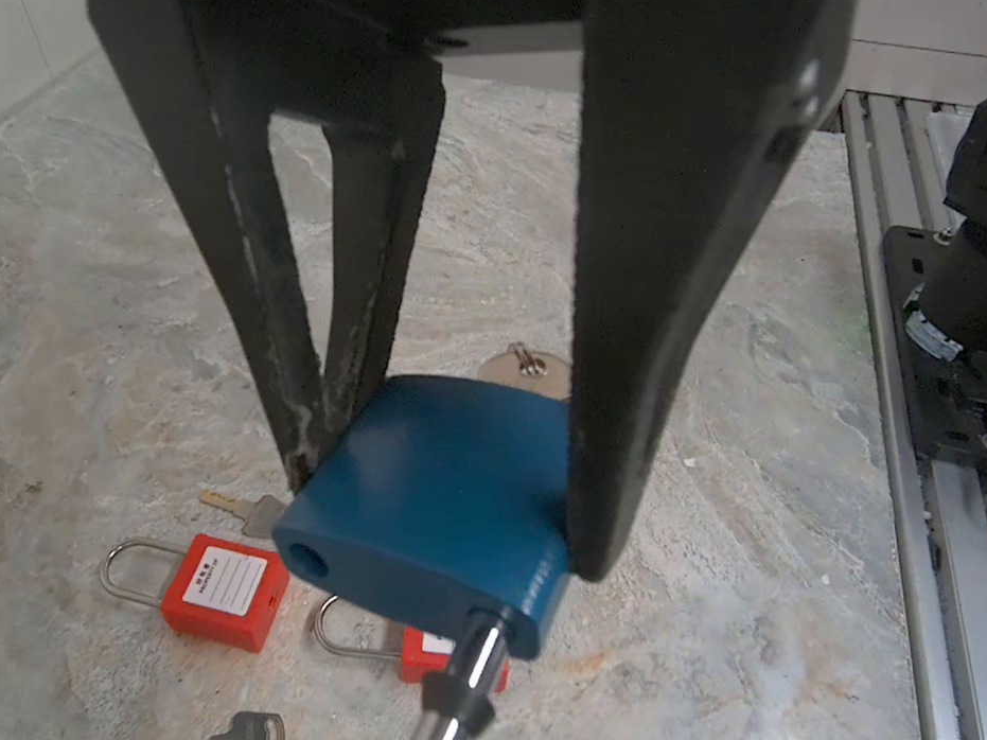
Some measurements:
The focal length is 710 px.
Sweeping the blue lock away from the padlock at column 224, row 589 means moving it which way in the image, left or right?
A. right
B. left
A
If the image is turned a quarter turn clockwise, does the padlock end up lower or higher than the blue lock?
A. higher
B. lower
A
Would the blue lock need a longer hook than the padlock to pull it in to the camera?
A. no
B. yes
A
